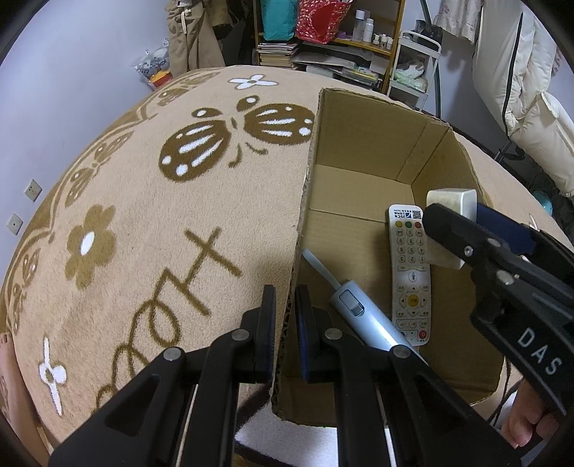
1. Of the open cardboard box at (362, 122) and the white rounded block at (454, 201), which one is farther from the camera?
open cardboard box
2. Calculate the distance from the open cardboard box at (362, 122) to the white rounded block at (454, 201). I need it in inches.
5.6
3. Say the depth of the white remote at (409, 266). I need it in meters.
0.189
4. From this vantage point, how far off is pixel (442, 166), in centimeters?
17.9
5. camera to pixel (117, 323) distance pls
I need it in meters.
0.173
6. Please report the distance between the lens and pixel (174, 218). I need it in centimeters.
23.1
